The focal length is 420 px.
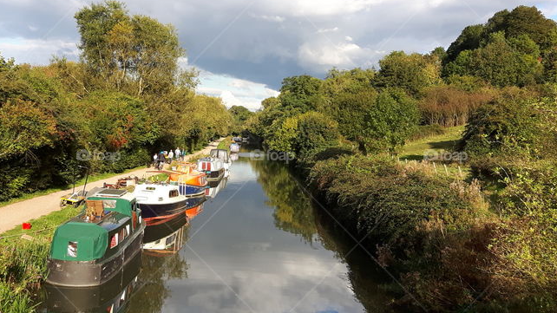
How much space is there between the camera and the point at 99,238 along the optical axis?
1348 cm

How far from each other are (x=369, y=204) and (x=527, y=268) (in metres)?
12.0

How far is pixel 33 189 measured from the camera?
2412cm

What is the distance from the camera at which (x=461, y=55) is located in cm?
7157

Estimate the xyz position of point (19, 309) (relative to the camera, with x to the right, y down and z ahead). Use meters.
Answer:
(-6.73, 3.98, 10.81)

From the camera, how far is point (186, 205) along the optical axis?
27.3m

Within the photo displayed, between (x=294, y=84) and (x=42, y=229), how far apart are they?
62.9m

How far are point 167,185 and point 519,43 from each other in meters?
63.3

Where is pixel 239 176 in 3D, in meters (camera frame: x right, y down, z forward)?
(-4.86, 2.36, 51.05)

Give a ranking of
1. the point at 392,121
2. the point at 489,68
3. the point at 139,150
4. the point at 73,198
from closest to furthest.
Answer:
the point at 73,198, the point at 392,121, the point at 139,150, the point at 489,68

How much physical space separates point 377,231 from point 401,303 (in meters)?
4.87

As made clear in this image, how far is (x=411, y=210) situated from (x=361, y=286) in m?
3.54

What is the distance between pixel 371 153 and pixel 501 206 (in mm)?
14929

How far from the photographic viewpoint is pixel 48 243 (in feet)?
49.4

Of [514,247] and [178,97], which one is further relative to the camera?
[178,97]

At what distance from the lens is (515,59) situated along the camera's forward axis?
197 ft

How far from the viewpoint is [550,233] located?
770cm

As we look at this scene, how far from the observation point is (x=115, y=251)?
14804 millimetres

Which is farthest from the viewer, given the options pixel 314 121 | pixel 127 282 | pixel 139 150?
pixel 314 121

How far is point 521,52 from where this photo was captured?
211ft

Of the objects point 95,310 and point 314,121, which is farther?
point 314,121

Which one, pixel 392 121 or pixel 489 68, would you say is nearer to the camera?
pixel 392 121

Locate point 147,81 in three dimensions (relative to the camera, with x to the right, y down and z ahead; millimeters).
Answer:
(-14191, -8051, 44130)
